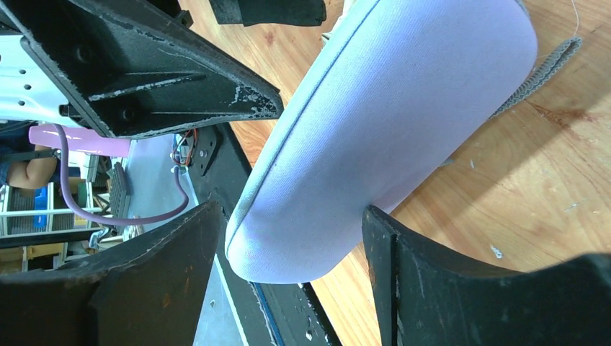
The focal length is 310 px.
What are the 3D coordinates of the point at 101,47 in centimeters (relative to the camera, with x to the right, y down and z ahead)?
(-8.1, -4.9, 12.3)

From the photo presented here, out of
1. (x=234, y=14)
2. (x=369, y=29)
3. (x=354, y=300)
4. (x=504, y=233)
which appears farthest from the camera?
(x=354, y=300)

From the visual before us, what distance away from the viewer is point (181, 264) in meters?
0.10

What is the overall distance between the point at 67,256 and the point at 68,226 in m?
0.43

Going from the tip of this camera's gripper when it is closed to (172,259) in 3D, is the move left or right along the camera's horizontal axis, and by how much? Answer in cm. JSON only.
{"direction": "left", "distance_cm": 3.5}

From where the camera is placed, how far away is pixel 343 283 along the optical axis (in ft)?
0.77

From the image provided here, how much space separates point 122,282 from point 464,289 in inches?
2.84

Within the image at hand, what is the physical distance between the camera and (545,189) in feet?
0.46

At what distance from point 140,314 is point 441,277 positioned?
73 millimetres

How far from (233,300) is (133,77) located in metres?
0.29

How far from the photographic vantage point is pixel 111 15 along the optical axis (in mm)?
105

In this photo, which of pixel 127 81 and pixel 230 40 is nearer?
pixel 127 81

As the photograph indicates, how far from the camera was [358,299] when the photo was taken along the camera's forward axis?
0.22 meters

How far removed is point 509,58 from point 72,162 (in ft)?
4.91

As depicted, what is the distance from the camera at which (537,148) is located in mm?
144

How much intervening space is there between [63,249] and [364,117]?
5055 millimetres

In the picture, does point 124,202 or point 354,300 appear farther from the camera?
point 124,202

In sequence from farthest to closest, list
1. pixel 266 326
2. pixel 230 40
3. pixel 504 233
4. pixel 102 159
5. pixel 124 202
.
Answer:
pixel 102 159 > pixel 124 202 > pixel 230 40 > pixel 266 326 > pixel 504 233

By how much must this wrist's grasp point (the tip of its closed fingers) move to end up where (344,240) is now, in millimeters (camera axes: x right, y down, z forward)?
(27, 17, 6)

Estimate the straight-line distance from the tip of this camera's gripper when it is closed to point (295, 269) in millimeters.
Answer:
32

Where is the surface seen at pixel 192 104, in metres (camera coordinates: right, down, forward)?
(-0.050, -0.030, 0.140)

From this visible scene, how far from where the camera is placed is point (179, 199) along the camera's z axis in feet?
1.62

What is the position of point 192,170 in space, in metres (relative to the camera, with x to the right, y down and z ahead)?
(-0.162, -0.001, 0.457)

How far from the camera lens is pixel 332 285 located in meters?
0.24

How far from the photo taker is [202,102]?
0.451 ft

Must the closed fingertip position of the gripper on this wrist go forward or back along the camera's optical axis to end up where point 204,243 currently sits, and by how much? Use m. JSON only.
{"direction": "back", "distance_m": 0.023}

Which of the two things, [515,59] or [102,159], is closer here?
[515,59]
